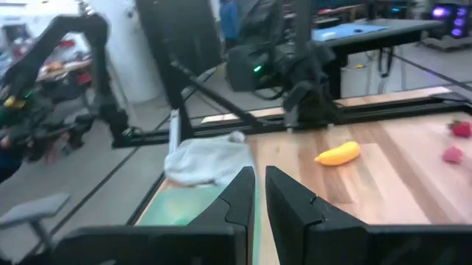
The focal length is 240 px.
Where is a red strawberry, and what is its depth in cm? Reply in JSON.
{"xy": [459, 127], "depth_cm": 49.5}
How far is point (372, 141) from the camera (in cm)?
55.0
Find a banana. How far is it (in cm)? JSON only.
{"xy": [338, 155], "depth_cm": 49.3}
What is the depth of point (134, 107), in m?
4.101
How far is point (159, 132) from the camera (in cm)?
81.2
